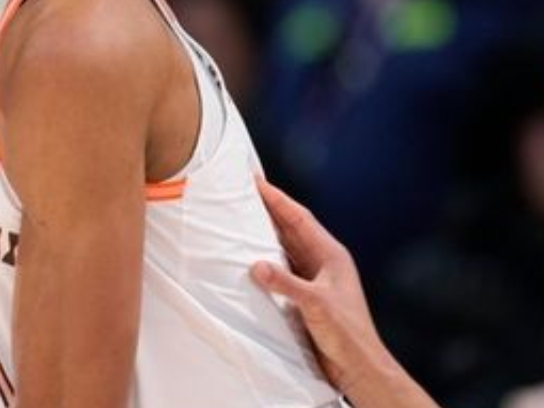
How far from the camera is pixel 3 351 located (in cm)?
1061

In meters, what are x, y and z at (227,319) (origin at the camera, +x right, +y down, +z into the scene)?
(-0.08, 0.19, 10.53)

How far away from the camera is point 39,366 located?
9998 millimetres

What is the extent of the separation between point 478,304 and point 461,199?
1020mm

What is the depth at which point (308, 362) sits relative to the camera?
35.4 ft

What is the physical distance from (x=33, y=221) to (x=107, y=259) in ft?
0.52

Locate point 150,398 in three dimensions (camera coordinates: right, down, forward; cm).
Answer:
(-20, 33, 1047)

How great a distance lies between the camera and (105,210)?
9912 millimetres

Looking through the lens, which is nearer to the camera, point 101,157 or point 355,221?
point 101,157

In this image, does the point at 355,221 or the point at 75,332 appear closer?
the point at 75,332

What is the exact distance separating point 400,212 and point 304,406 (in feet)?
26.5

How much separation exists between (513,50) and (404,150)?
0.77 meters

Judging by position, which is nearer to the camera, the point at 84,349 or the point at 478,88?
the point at 84,349

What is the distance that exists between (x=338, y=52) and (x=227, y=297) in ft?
30.4

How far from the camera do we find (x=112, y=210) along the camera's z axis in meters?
9.92

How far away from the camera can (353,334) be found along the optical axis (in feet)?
34.8

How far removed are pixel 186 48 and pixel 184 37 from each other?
0.06 metres

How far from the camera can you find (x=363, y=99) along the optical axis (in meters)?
19.0

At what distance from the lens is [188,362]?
10.5 m

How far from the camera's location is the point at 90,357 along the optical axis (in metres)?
9.93

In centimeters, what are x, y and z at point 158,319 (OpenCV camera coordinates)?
(-19, 19, 1046)
